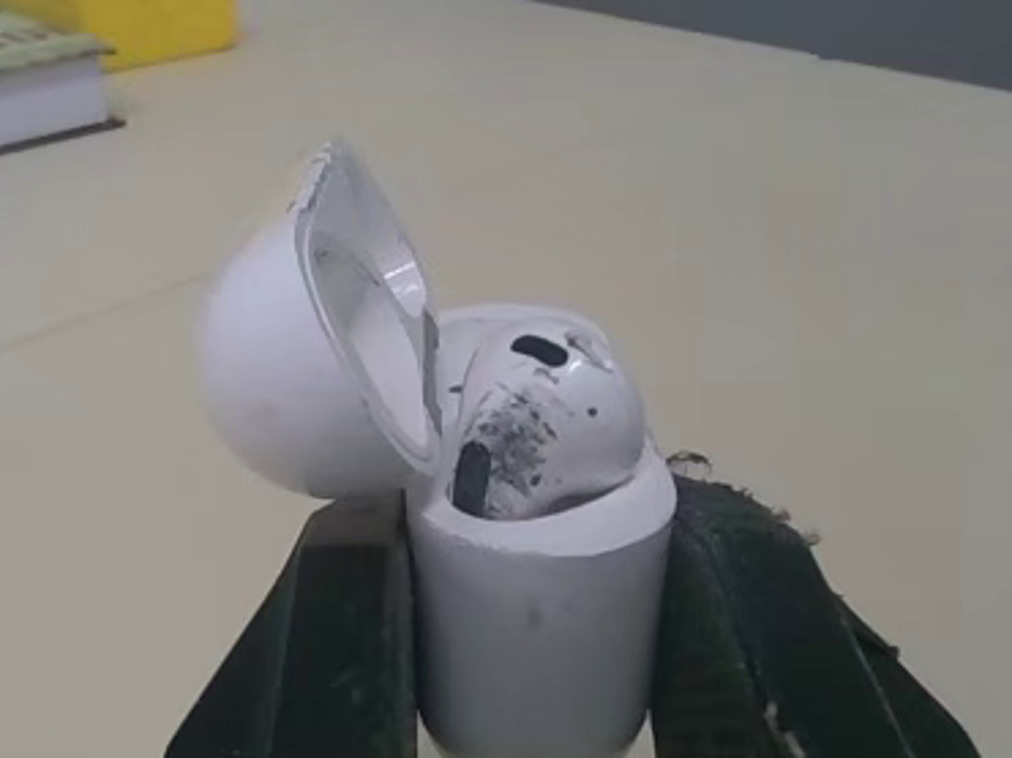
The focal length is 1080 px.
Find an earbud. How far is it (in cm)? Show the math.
Location: (552, 418)
Endpoints: (459, 419), (642, 419)
Size in the image = 642 - 459 = 183 px
Real size ≈ 1.3 cm
Distance = focal length * real size / size in the image = 1080 * 1.3 / 183 = 7.7 cm
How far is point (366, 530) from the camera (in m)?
0.076
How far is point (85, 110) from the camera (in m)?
0.463
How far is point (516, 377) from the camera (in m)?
0.078
